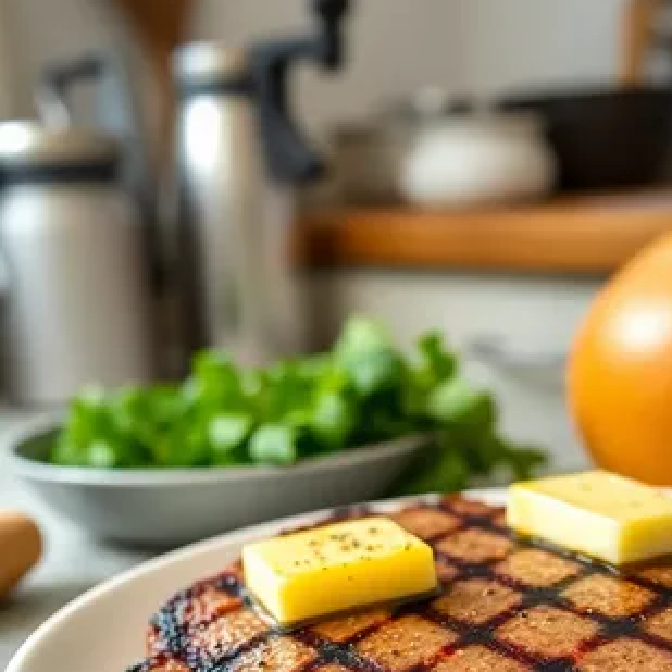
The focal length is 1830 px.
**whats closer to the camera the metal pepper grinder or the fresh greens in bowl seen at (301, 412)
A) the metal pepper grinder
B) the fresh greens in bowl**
B)

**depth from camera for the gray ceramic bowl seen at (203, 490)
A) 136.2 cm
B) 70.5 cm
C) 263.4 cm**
B)

